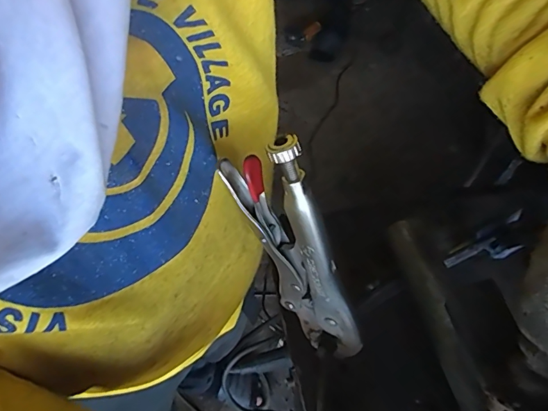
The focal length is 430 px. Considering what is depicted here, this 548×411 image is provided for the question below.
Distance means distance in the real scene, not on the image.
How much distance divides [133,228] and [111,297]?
0.124 ft

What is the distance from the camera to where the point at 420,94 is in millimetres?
1666

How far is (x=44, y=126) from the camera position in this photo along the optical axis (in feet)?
0.45

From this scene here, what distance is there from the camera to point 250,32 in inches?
8.51

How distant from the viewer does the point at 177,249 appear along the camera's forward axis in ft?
0.75

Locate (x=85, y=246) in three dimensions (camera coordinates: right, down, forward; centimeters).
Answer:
(-9.3, 2.0, 20.3)

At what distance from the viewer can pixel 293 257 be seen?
257 mm

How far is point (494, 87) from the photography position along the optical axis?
22.0cm

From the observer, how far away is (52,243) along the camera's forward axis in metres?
0.14

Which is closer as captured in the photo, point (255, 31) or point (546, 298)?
point (546, 298)

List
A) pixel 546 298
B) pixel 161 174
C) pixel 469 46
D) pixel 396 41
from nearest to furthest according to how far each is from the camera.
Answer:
pixel 546 298, pixel 161 174, pixel 469 46, pixel 396 41

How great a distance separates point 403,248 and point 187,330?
0.578 ft

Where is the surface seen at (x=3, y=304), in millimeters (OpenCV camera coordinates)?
(-118, 43, 180)

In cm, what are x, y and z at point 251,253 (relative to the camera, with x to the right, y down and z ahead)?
(-1.6, 3.2, 29.2)

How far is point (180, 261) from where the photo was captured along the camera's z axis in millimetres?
231

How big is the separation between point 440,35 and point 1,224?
5.765 ft

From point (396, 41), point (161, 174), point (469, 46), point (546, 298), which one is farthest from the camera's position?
point (396, 41)

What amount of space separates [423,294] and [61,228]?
0.26 m

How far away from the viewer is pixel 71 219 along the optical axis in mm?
141

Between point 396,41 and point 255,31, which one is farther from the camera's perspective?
point 396,41

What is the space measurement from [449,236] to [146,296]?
271 millimetres

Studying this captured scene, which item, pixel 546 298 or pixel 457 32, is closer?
pixel 546 298

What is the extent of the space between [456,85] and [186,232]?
5.258ft
